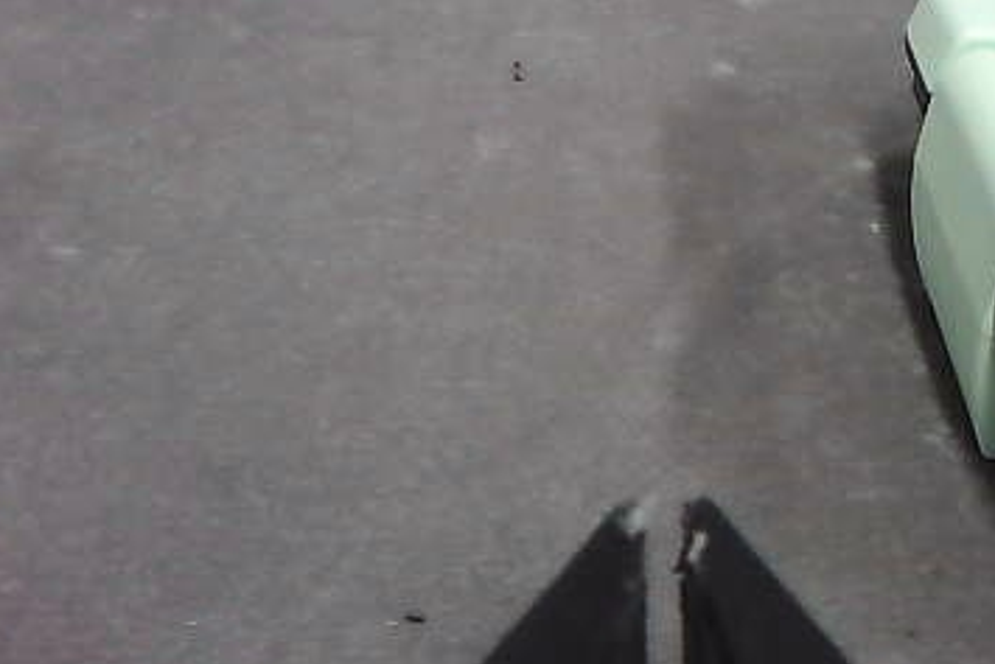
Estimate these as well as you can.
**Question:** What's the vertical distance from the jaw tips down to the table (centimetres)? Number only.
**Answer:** 11

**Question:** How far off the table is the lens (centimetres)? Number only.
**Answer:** 21

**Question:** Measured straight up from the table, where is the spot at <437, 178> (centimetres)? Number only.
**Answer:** 0

